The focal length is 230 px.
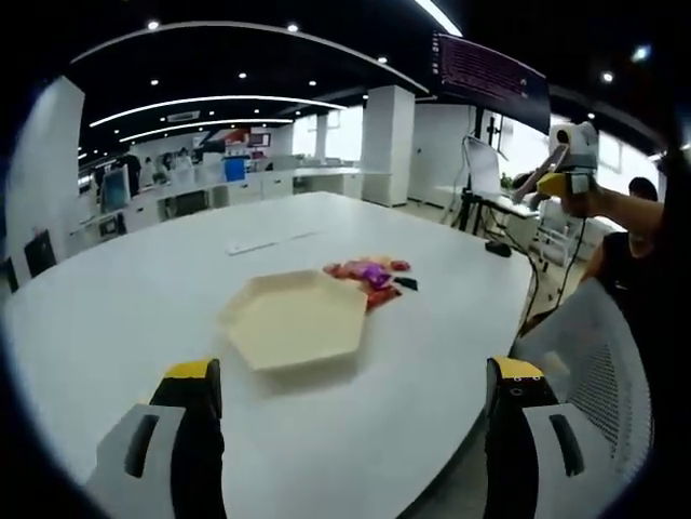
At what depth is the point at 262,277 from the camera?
1.179 feet

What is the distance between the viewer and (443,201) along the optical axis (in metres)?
4.412

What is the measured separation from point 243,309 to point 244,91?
536.9cm

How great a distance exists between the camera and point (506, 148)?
9.895 feet

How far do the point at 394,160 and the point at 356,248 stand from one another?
12.723 feet

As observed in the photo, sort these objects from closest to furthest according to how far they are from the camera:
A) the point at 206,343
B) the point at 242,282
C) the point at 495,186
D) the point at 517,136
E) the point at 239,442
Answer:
the point at 239,442 → the point at 206,343 → the point at 242,282 → the point at 495,186 → the point at 517,136

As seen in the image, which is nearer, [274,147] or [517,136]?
[517,136]

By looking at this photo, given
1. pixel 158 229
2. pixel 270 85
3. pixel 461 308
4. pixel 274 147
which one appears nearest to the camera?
pixel 461 308

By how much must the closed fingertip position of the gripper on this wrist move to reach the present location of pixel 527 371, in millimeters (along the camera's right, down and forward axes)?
(83, 0, -50)

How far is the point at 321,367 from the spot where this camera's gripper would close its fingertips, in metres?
0.149

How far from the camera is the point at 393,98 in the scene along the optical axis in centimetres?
335.5

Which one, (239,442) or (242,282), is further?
(242,282)

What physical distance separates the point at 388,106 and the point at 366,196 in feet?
6.057

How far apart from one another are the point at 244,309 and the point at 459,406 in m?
0.318

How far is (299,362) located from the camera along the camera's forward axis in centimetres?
21.8

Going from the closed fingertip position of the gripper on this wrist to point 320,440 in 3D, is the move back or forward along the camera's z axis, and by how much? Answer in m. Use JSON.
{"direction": "forward", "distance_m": 0.040}

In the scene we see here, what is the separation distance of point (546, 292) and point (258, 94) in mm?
6141

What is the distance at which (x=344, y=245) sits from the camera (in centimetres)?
58.7

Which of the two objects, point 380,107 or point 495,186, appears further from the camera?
point 380,107

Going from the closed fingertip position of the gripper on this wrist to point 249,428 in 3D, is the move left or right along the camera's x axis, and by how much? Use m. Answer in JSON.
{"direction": "left", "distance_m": 0.098}

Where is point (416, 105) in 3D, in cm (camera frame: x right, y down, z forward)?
(141.6, -352.8, 411.0)

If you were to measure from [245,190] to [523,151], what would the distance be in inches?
172.07

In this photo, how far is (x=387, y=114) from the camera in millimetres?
3557

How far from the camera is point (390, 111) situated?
3501 mm

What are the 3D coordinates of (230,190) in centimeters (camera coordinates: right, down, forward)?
(-122.5, -71.9, 197.3)

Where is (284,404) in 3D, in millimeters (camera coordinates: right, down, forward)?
(-71, 147, 196)

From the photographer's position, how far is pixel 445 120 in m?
3.808
